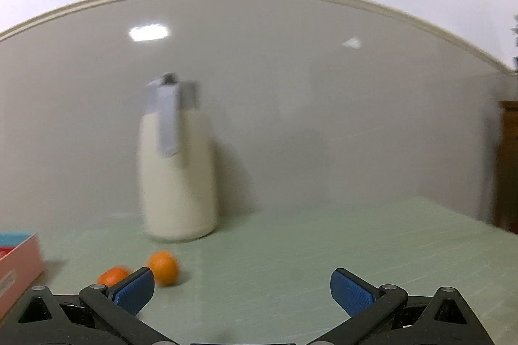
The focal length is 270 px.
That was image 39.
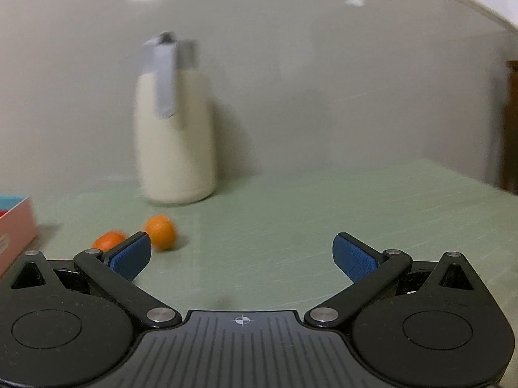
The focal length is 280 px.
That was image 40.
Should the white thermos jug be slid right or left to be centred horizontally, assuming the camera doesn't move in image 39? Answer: Right.
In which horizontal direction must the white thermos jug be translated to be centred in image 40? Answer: Right.
